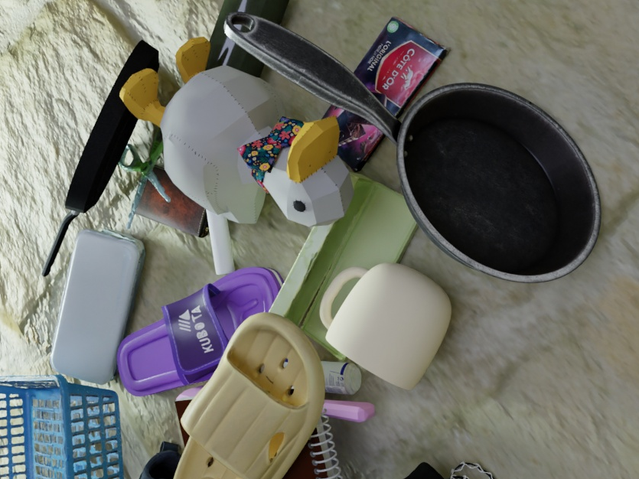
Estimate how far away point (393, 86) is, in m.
0.733
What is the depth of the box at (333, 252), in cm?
72.2
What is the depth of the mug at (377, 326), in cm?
67.4
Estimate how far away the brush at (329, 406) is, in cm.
74.8
